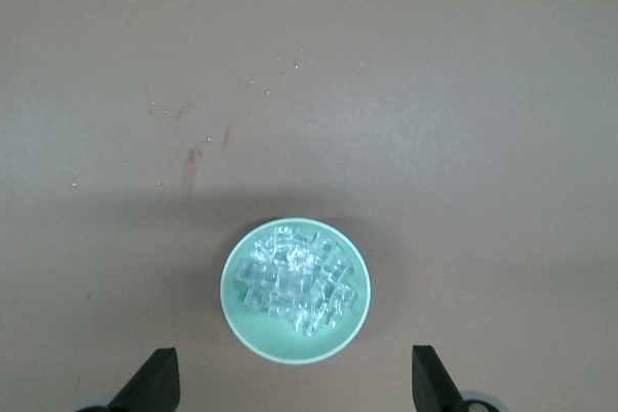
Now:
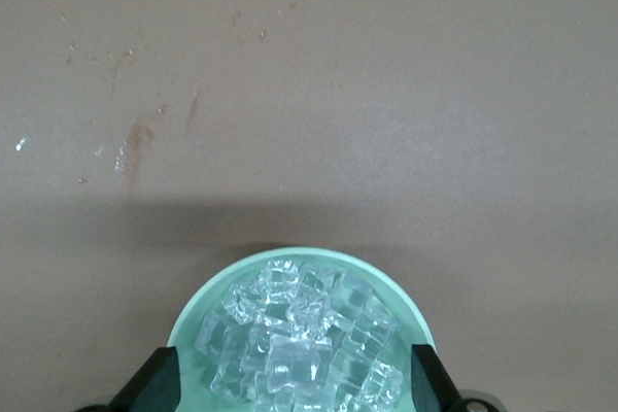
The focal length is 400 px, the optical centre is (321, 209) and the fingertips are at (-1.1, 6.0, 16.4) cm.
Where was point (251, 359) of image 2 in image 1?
[267, 283]
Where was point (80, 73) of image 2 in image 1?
[157, 119]
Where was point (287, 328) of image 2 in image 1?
[287, 265]
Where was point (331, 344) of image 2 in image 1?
[312, 273]
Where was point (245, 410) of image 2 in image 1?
[264, 314]
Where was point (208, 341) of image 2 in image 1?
[242, 274]
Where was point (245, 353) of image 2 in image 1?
[263, 280]
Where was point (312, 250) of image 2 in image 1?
[300, 220]
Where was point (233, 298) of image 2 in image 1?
[255, 249]
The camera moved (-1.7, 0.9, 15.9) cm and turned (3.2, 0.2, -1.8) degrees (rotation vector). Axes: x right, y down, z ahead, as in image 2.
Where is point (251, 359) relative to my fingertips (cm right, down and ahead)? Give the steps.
Match in image 1: (267, 283)
Lens distortion: small
Corrected for the turn = (267, 283) rotated by (-3.2, -0.2, 1.8) degrees = (262, 305)
Shift in y = 305 - 359 = -54 px
Pixels from centre = 305 - 209 = 96 px
Depth = (focal length · move down - pixels from centre · move ahead) / shift = (400 · 0.9 - 96 · 15.9) / (-54) = (360 - 1526.4) / (-54) = -1166.4 / (-54) = 21.6 cm
Right of the camera = (x - centre x) · depth / focal length = (251 - 321) · 21.6 / 400 = -3.8 cm
Down from the camera = (y - centre y) · depth / focal length = (359 - 209) · 21.6 / 400 = 8.1 cm
From the fingertips = (right, down, depth) - fingertips = (-3.8, 8.1, 21.6) - (-1.1, 6.0, 16.4) = (-2.7, 2.1, 5.2) cm
Between the fingers? no
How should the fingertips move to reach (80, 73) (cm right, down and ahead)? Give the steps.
Match in image 1: (157, 119)
Lens distortion: small
Corrected for the turn = (157, 119) rotated by (-3.2, -0.2, 1.8) degrees = (160, 137)
Shift in x = 160 - 80 = 80 px
Pixels from centre = 160 - 321 = -161 px
Depth = (focal length · move right - pixels from centre · move ahead) / shift = (400 · (-1.7) - (-161) · 15.9) / 80 = (-680 - (-2559.9)) / 80 = 1879.9 / 80 = 23.5 cm
Right of the camera ≈ -14.3 cm
Down from the camera ≈ -8.1 cm
From the fingertips = (right, down, depth) - fingertips = (-14.3, -8.1, 23.5) - (-1.1, 6.0, 16.4) = (-13.2, -14.1, 7.1) cm
Between the fingers? no
